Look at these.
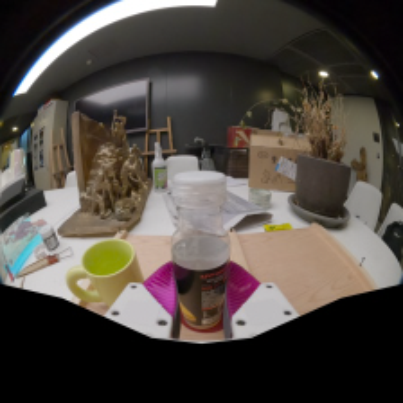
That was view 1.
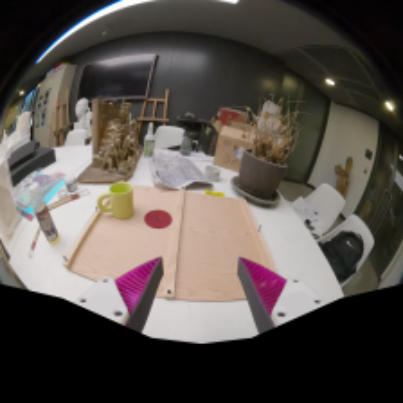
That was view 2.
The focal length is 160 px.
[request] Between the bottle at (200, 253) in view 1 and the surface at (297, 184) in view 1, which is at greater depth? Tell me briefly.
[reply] It would be the surface at (297, 184) in view 1.
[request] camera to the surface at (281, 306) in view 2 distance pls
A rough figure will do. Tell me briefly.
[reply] I'd say 7 centimetres.
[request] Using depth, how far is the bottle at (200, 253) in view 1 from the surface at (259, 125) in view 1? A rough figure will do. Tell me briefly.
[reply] That's roughly 271 centimetres.
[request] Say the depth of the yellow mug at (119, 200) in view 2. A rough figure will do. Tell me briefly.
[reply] 42 centimetres, roughly.
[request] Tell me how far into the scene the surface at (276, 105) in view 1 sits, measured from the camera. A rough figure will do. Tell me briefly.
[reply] I'd say 217 centimetres.
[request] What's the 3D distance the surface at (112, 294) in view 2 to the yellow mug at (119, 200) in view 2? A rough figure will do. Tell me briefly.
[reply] Close to 39 centimetres.
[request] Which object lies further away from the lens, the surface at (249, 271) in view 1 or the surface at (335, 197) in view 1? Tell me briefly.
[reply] The surface at (335, 197) in view 1 is deeper.
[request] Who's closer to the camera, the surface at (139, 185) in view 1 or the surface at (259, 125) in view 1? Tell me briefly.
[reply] Going with the surface at (139, 185) in view 1.
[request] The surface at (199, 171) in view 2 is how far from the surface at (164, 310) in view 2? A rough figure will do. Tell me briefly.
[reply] It comes to 71 centimetres.
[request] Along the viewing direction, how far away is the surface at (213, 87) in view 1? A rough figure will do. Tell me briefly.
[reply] 201 centimetres from the camera.
